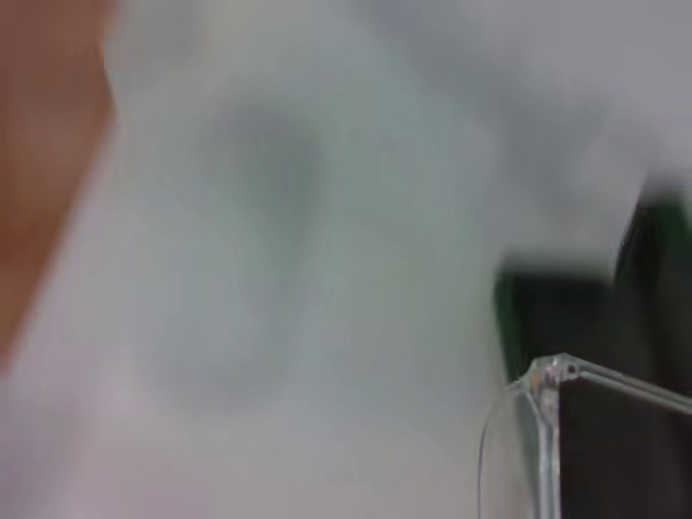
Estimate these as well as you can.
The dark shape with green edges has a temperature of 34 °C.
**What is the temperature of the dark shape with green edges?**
Its temperature is 34 °C.

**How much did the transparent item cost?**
I can't tell its price from the photo.

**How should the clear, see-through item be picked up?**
Gently, by its edges.

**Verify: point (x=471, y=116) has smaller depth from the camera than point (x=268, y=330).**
No.

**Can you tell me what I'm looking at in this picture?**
It is a very blurry close view of a pale, whitish surface, with a brownish-orange area at the upper left, a dark green-edged shape at the right, and the corner of something clear and transparent at the lower right.

